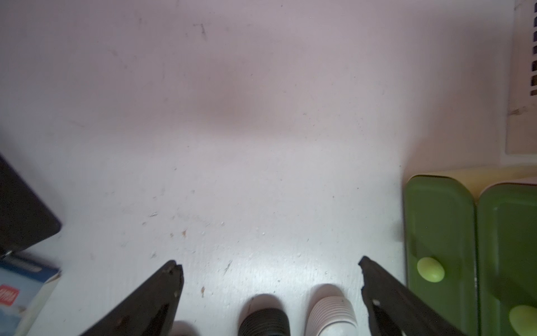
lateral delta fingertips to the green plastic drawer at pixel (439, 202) 19.1 cm right
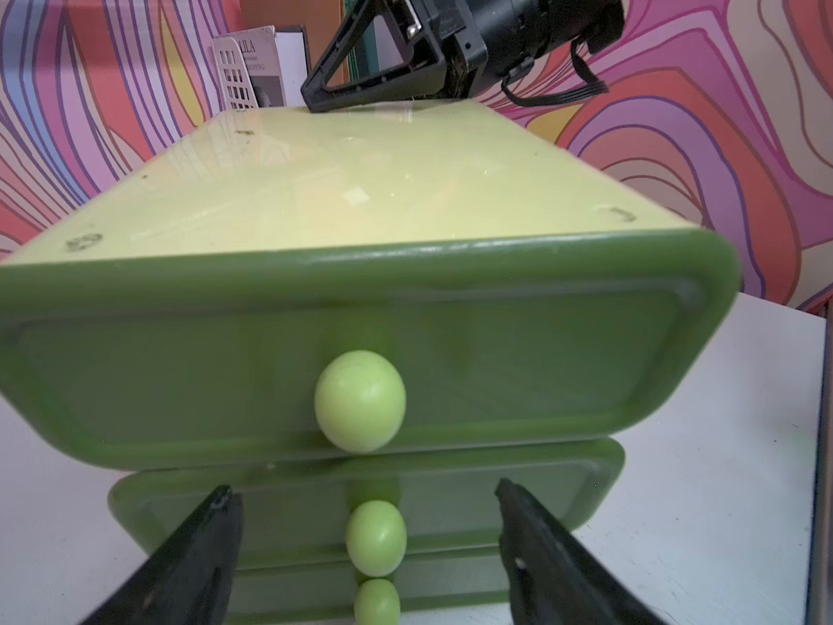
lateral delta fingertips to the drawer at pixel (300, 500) 2.4 cm left
